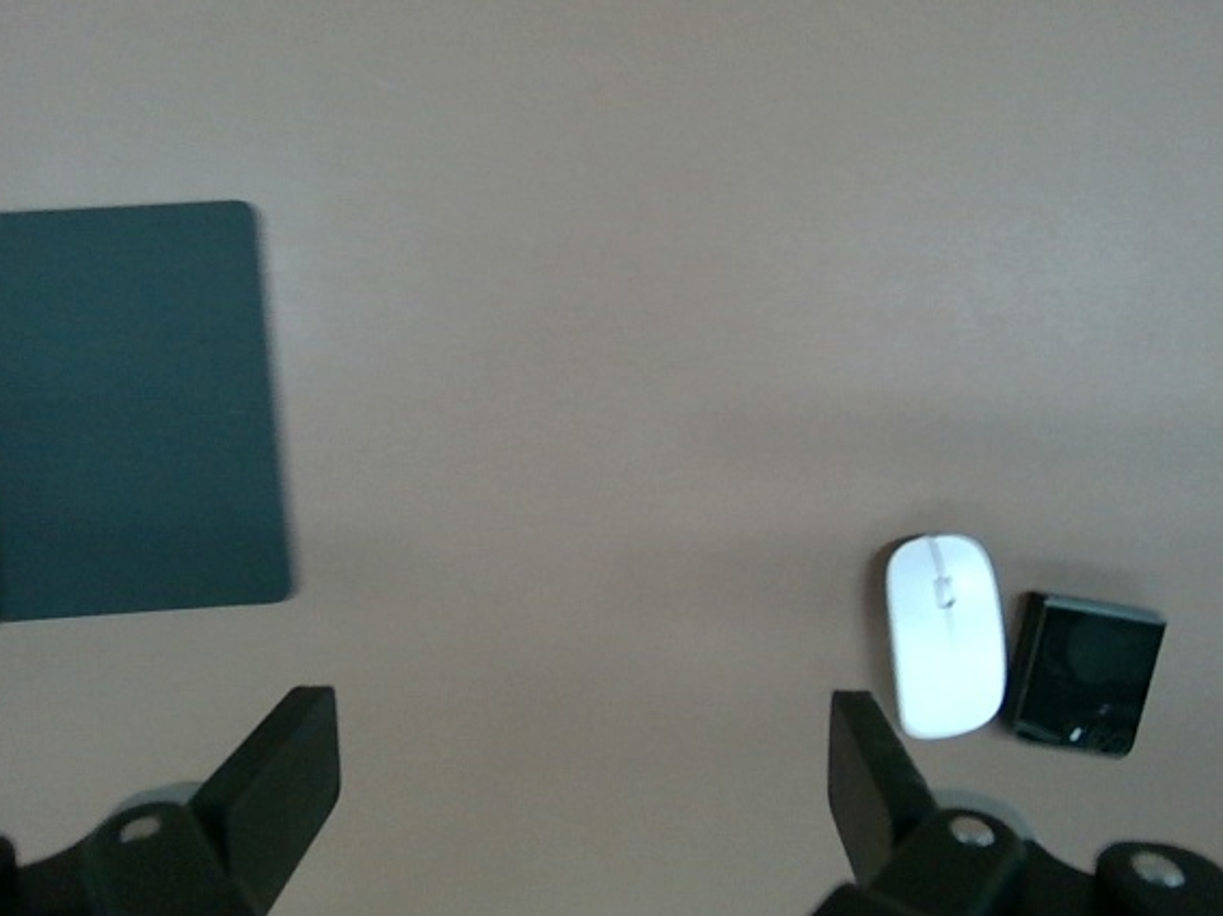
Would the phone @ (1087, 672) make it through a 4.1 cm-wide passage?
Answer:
No
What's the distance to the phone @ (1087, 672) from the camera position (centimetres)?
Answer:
46
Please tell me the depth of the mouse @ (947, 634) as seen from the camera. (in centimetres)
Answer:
44
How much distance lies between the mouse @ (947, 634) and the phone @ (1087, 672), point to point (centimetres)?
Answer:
9
